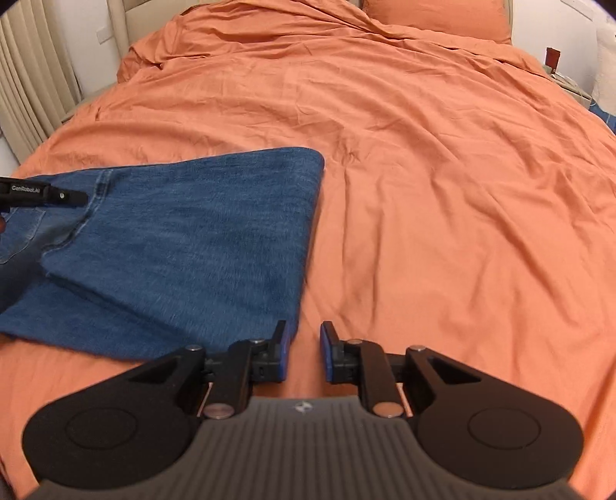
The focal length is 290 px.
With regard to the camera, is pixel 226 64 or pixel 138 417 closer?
pixel 138 417

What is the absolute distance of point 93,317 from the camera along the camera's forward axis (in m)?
0.192

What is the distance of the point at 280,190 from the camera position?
248 millimetres

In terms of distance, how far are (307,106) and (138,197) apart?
0.253 meters

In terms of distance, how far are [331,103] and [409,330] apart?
328 mm

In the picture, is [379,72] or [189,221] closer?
[189,221]

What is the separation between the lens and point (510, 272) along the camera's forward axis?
17.9cm

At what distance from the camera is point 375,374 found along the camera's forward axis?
7.4 centimetres

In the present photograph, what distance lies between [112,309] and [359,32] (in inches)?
34.62

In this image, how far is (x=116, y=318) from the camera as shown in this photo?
0.190 meters

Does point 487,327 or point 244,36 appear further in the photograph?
point 244,36

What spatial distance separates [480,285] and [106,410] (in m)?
0.217

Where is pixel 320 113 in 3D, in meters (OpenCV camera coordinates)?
(0.021, -0.190, 0.337)

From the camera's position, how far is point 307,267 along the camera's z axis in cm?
20.6

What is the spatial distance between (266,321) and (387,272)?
0.289 feet

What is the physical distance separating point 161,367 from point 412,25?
1.084 metres

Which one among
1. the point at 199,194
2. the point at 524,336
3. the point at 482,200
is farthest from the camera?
the point at 199,194

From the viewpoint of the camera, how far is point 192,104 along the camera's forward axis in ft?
1.386

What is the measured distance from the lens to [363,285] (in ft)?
0.624

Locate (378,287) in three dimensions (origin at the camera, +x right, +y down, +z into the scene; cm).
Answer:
(5.0, 1.9, 18.7)

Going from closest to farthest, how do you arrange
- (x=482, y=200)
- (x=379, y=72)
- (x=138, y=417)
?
(x=138, y=417) → (x=482, y=200) → (x=379, y=72)

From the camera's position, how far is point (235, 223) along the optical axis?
0.767ft

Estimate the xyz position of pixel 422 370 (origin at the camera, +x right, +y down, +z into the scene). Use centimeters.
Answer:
(3.4, 3.2, 7.3)
